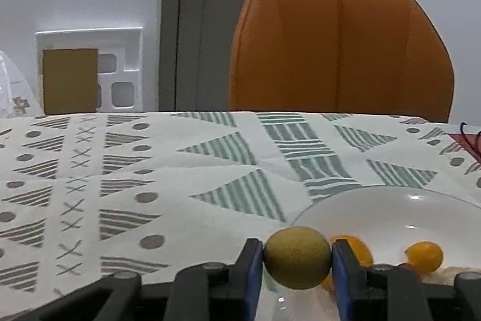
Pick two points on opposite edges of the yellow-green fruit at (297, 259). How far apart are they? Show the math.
Actual size ≈ 2.3 cm
Edges: (297, 226), (297, 290)
Size in pixels = 290 - 226 = 64 px
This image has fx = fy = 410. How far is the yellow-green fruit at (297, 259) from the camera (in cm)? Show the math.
Depth = focal length * actual size / size in pixels = 410 * 2.3 / 64 = 14.7 cm
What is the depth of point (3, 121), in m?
0.390
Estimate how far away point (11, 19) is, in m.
1.276
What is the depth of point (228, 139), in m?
0.424
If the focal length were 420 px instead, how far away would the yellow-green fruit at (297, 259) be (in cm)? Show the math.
Depth = focal length * actual size / size in pixels = 420 * 2.3 / 64 = 15.1 cm
